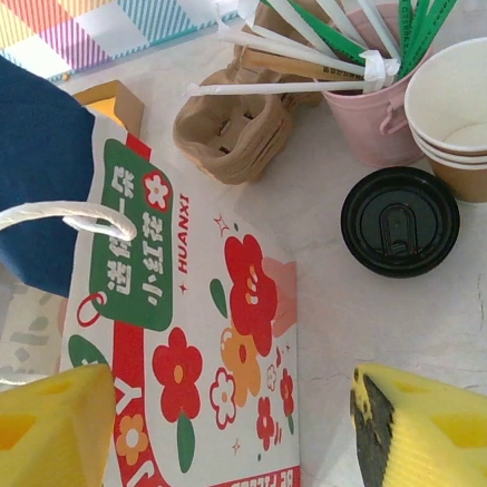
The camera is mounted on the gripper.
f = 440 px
Give me the width of the loose black lid, please. Give it in m. Just the number.

0.090

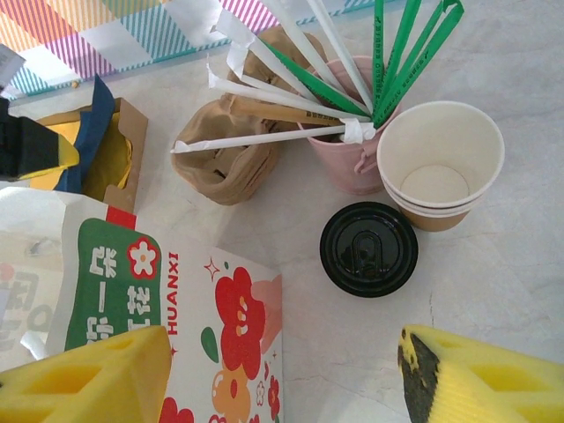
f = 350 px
Give me the width of the black lid, please. Give it in m. Just the number.

0.090

